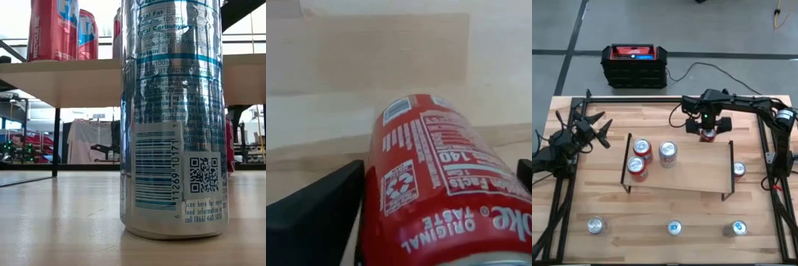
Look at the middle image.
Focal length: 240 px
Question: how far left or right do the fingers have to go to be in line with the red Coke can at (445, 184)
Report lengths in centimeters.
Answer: left: 0.5 cm

